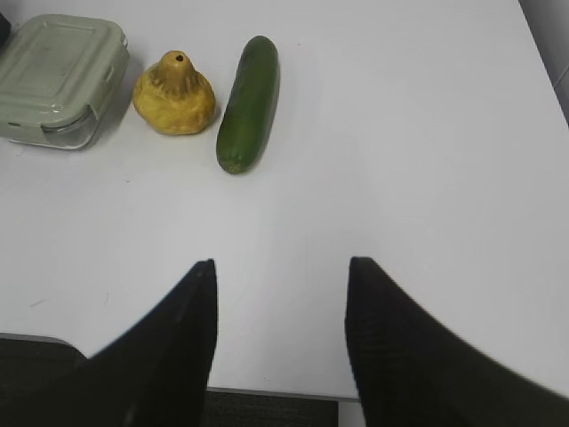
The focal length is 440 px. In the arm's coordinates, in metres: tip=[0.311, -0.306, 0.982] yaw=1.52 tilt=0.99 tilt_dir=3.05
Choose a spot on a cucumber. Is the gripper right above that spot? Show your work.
Cucumber: pixel (244, 133)
Going straight down, the gripper lands at: (259, 402)
Error right in the image ≈ -0.018 m
Error up in the image ≈ 0.209 m
Image right, in the arm's axes = (cos(yaw), sin(yaw)) = (cos(1.52), sin(1.52)) = (0.051, 0.999)
Image up, in the arm's axes = (-sin(yaw), cos(yaw)) = (-0.999, 0.051)
Move = error right × image right + error up × image up = -0.018 × (0.051, 0.999) + 0.209 × (-0.999, 0.051) = (-0.210, -0.007) m
Goal = tip + move = (0.311, -0.306) + (-0.210, -0.007) = (0.101, -0.313) m
Distance to move = √((-0.210)² + (-0.007)²) = 0.210 m
Lined up (within 0.02 m)? 0.210 ≥ 0.02, so no
